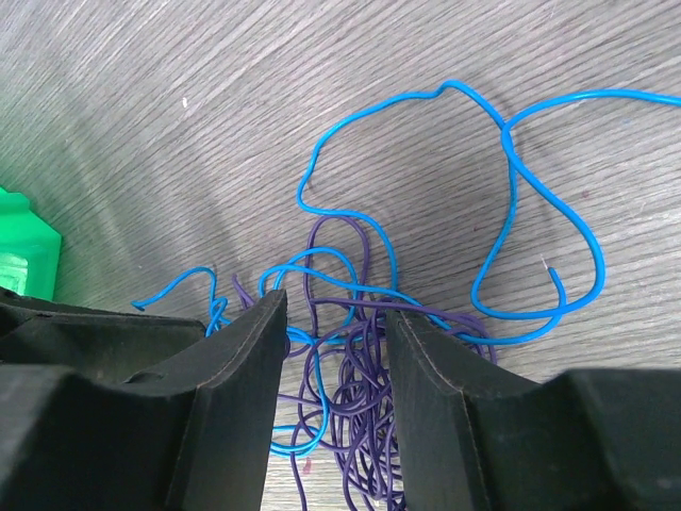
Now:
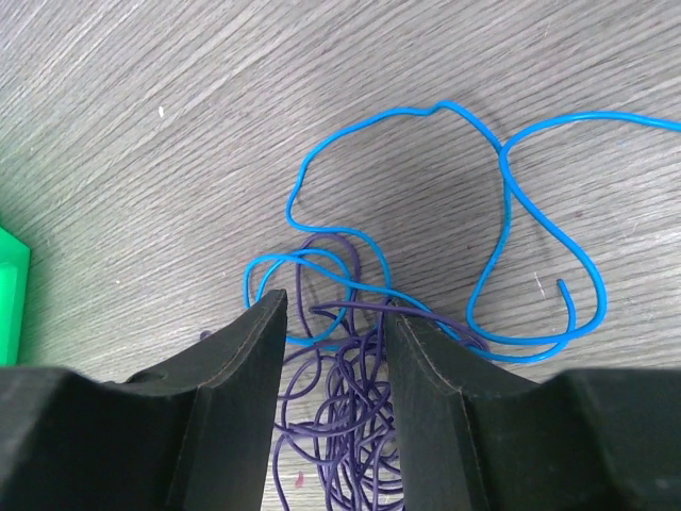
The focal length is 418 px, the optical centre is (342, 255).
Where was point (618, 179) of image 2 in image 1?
[625, 158]
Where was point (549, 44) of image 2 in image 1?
[555, 25]
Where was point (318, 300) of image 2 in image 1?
[328, 284]
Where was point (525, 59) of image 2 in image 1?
[531, 41]
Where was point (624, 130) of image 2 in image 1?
[630, 109]
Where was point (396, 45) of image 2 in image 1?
[406, 31]
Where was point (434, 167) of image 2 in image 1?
[442, 150]
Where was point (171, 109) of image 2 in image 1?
[194, 99]
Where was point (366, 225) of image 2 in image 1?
[375, 208]
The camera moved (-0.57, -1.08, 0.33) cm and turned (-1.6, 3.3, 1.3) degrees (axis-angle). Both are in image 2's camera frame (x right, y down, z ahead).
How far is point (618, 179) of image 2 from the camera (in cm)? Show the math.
Same point in image 1: (625, 158)
Lens distortion: small
Without the rotation = (625, 158) rotated by (1.6, -3.3, -1.3) degrees = (591, 143)
Shift in y = 143 − 179 = -36 px
Pixels from centre = 143 − 255 = -112 px
Depth = (focal length × move down − pixels from centre × move ahead) ÷ shift = (418 × (-1.08) − (-112) × 0.33) ÷ (-36) = (-451.44 − (-36.96)) ÷ (-36) = -414.48 ÷ (-36) = 11.5 cm
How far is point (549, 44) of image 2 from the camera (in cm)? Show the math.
Same point in image 1: (555, 25)
Lens distortion: small
Without the rotation = (555, 25) rotated by (1.6, -3.3, -1.3) degrees = (523, 12)
Shift in y = 12 − 44 = -32 px
Pixels from centre = 12 − 255 = -243 px
Depth = (focal length × move down − pixels from centre × move ahead) ÷ shift = (418 × (-1.08) − (-243) × 0.33) ÷ (-32) = (-451.44 − (-80.19)) ÷ (-32) = -371.25 ÷ (-32) = 11.6 cm
